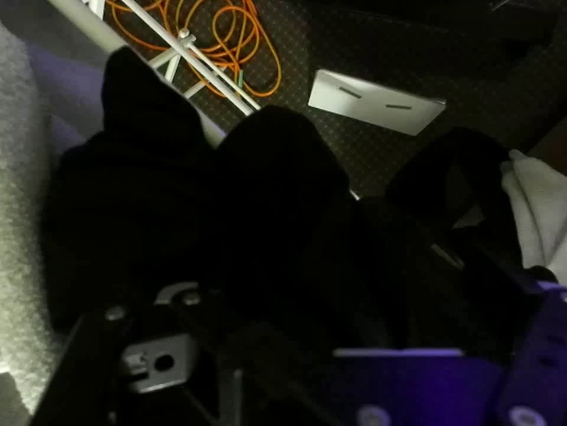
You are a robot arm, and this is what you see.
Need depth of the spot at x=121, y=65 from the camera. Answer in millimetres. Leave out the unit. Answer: 172
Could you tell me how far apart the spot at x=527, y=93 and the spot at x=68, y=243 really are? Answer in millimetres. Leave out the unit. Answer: 1254
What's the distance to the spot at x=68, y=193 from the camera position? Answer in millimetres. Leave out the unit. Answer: 151
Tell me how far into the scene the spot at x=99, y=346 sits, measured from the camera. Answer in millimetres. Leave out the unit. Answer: 94
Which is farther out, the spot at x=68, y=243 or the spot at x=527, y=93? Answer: spot at x=527, y=93
